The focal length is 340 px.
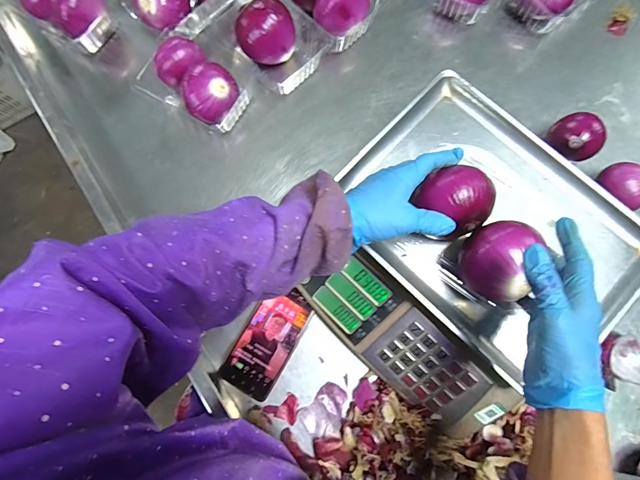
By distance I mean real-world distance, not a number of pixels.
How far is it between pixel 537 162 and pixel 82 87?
2.406 feet

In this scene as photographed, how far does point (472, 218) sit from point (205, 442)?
0.312 m

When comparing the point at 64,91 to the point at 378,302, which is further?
the point at 64,91

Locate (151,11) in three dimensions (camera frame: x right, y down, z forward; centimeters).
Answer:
(-25.7, -34.9, 51.9)

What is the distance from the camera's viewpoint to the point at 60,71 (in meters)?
0.601

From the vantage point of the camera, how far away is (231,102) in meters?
0.516

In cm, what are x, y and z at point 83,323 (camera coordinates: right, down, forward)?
(-13.6, 4.8, 19.7)

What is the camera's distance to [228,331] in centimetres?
50.1

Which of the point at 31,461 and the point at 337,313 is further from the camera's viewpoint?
the point at 337,313

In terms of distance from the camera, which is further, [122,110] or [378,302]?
[122,110]

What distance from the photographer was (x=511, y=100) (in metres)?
0.563

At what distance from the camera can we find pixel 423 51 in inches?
22.91

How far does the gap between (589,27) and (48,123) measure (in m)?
0.904

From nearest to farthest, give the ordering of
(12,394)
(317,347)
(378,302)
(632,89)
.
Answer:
(12,394) → (378,302) → (317,347) → (632,89)

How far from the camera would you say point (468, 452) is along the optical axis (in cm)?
43.5

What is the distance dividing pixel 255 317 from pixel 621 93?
692 mm

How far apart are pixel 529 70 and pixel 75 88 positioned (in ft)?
2.565

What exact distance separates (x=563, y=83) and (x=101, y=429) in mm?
747

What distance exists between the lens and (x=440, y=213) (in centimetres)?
33.9

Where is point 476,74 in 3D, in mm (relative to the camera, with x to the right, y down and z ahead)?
(262, -278, 572)

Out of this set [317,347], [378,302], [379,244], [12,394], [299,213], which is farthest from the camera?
[317,347]

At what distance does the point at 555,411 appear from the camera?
267 millimetres

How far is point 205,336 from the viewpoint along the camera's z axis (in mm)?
501
